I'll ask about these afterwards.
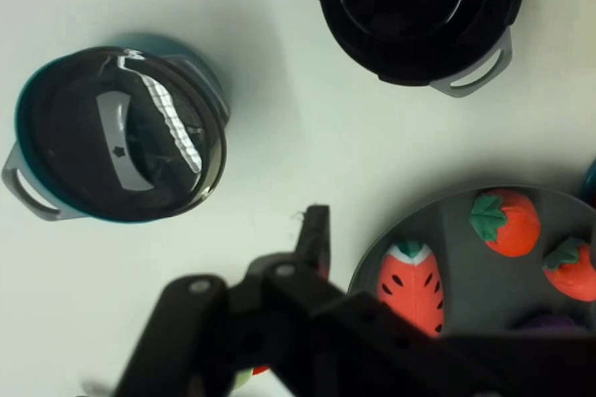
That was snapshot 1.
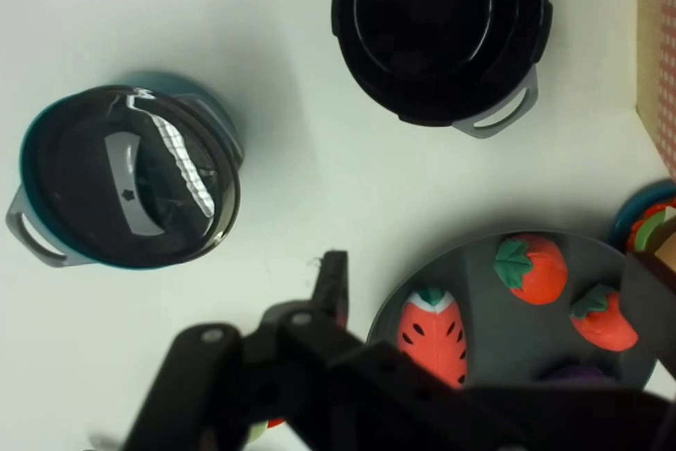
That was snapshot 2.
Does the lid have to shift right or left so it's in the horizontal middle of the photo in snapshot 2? right
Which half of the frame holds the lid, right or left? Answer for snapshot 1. left
